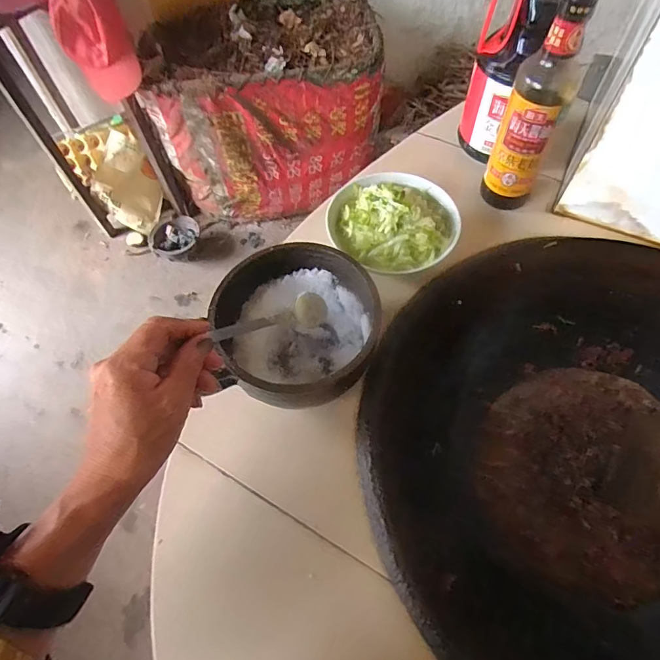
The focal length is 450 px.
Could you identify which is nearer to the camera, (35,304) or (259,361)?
(259,361)

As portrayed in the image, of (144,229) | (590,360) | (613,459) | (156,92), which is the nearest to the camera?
(613,459)

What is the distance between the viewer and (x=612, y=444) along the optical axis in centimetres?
53.7

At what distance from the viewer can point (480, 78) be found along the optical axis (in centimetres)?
55.2

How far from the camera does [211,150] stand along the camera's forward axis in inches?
51.73

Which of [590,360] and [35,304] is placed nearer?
[590,360]

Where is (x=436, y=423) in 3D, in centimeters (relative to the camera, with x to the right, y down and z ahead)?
(12.4, 10.8, 52.9)

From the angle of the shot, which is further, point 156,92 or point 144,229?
point 144,229

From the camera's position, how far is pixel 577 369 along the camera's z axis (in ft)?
1.939

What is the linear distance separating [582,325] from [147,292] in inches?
50.34

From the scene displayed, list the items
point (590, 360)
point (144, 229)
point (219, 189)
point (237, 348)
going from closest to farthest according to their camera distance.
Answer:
point (237, 348)
point (590, 360)
point (219, 189)
point (144, 229)

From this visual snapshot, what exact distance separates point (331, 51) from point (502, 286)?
1.000m

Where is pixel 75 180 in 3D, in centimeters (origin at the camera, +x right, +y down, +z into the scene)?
(-81.6, -47.9, 144.7)

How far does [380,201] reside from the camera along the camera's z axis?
513 millimetres

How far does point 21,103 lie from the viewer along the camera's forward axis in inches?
48.60

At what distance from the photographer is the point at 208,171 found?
136.8cm

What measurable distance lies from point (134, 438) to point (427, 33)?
167.9cm

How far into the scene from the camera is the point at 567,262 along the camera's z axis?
1.840 ft

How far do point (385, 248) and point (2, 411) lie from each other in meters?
1.332

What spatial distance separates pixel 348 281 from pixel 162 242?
1.172 metres

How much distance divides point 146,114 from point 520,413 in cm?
125.3

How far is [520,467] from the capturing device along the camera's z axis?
1.766 ft

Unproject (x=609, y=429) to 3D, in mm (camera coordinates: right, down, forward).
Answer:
(335, 119, 545)
